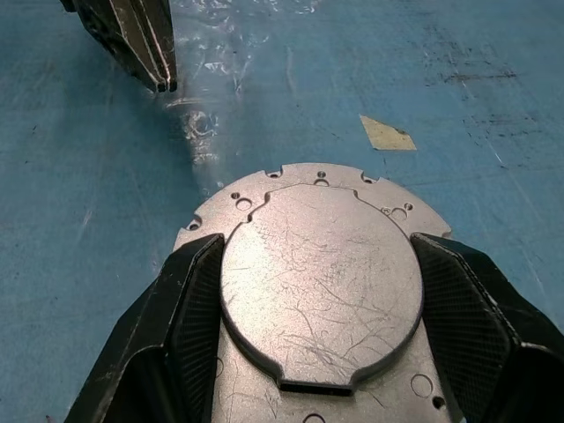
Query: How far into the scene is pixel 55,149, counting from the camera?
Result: Estimated at 6.6 inches.
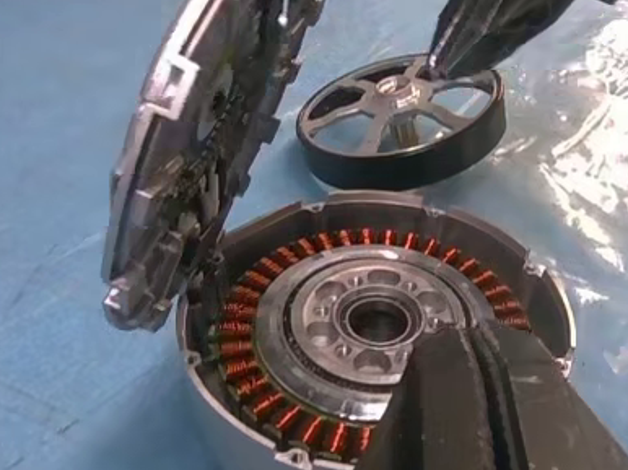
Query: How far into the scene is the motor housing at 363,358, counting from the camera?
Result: Estimated at 5.8 inches.
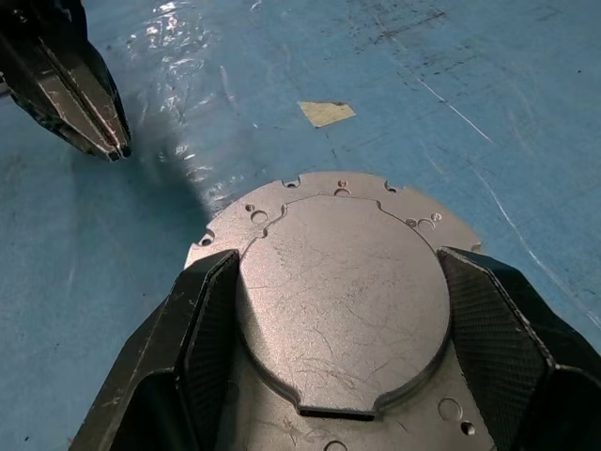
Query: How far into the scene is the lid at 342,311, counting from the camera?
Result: Estimated at 3.5 inches.
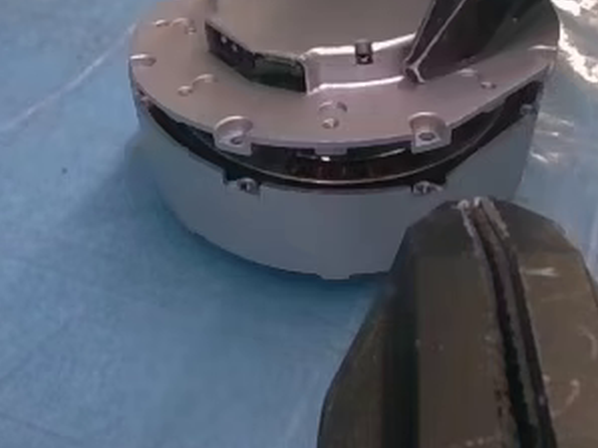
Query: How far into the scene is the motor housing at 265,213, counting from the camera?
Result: Estimated at 6.0 inches.
